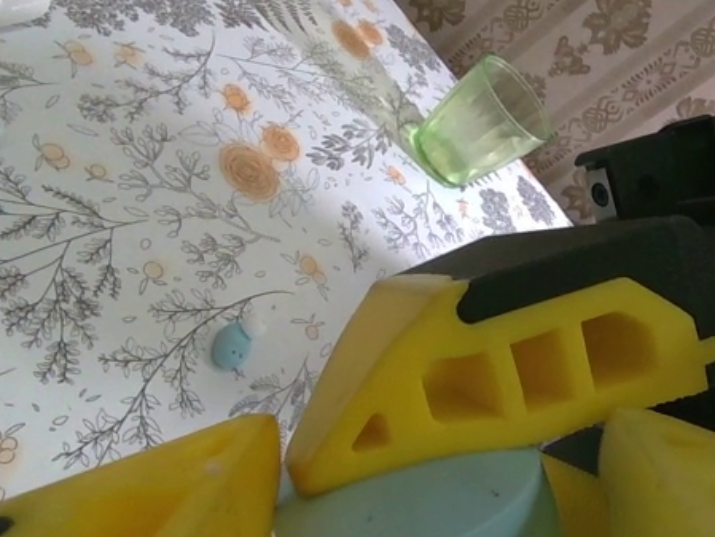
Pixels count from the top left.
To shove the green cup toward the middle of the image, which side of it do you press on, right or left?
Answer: right
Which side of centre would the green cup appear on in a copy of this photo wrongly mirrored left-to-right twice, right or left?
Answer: right
